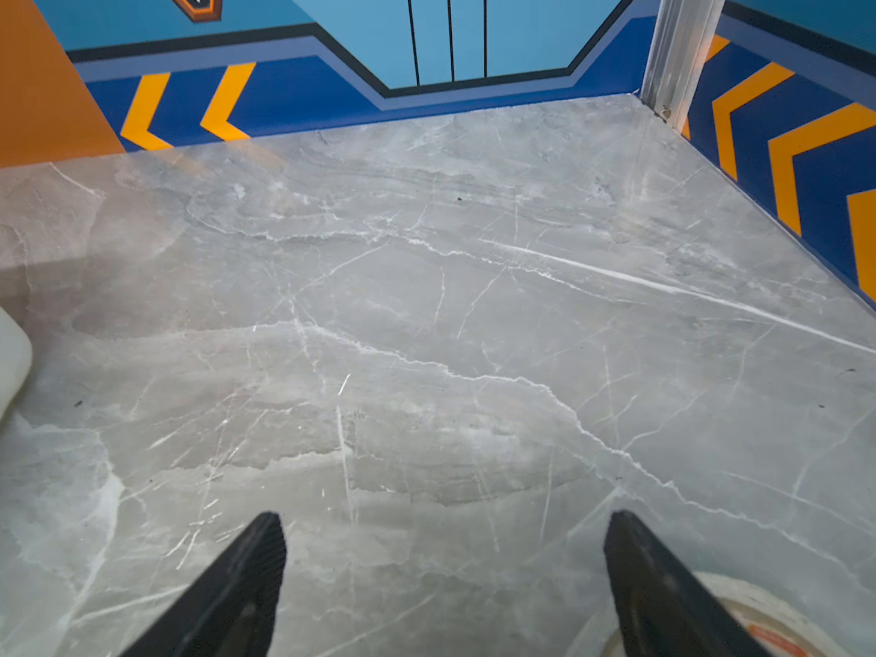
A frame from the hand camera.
Question: I need to point straight at the tape roll at pixel [775, 627]. How much left/right, how much up/down in cm?
Answer: 9 to the right / 4 down

Question: Compute the depth of the tape roll at pixel [775, 627] in camera coordinates. Give it in cm.
Answer: 12

